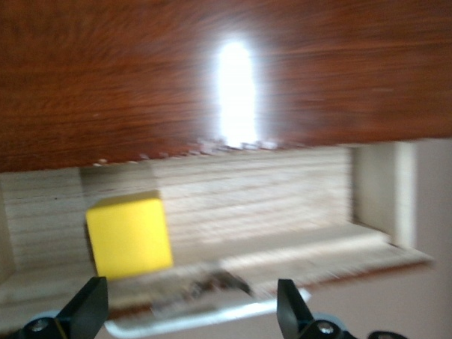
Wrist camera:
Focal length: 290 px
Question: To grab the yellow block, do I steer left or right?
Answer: Left.

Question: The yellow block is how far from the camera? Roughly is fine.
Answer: 0.19 meters.

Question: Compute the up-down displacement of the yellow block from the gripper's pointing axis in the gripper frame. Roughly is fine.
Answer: 0.03 meters up.

